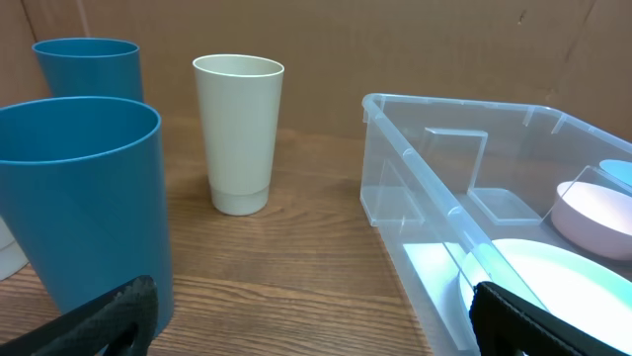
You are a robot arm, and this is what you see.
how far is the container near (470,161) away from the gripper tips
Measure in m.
0.410 metres.

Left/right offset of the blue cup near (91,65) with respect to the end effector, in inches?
8.1 inches to the left.

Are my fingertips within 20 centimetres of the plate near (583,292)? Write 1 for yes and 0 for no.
0

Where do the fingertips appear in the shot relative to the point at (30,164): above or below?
Below.

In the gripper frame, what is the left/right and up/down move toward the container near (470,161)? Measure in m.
0.212 metres to the right, 0.101 metres down.

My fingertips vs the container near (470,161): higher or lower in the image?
Lower.

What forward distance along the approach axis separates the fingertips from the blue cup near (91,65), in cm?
23.5 centimetres.

